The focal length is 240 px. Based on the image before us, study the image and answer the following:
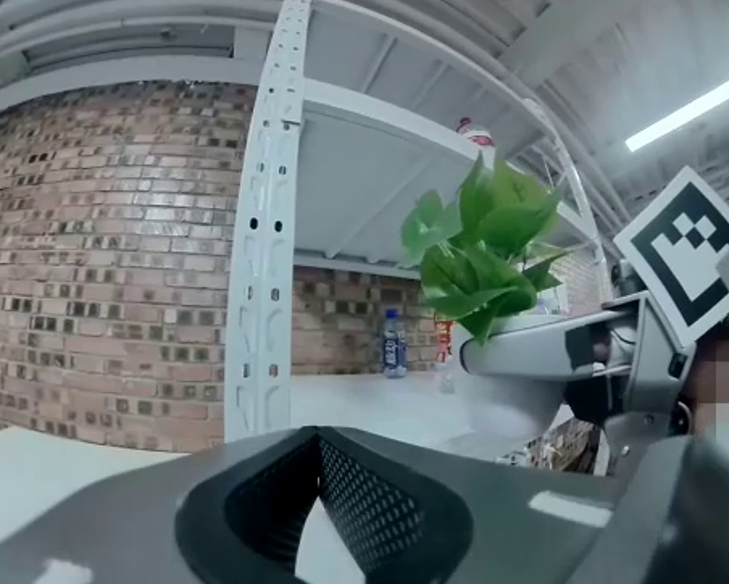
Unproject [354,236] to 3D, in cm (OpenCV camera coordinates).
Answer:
(-2.7, -15.5, 67.5)

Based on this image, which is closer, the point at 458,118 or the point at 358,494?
the point at 358,494

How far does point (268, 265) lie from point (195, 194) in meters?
0.832

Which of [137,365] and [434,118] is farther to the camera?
[434,118]

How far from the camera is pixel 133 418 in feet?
1.590

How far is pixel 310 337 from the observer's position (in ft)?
2.668

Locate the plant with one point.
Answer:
(487, 250)

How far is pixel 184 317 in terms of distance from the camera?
0.635 m

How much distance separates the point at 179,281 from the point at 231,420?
0.723 metres

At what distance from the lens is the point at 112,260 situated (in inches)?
21.62

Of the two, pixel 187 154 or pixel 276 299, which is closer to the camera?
pixel 276 299

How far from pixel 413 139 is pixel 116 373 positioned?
0.965 m

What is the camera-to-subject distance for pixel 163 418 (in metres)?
0.533

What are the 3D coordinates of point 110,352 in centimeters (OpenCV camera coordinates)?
(-78.5, 18.1, 49.5)

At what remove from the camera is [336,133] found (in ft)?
1.111

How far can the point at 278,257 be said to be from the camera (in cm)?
18.8

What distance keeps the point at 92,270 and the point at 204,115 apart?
79.9cm

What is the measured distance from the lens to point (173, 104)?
74.3 centimetres
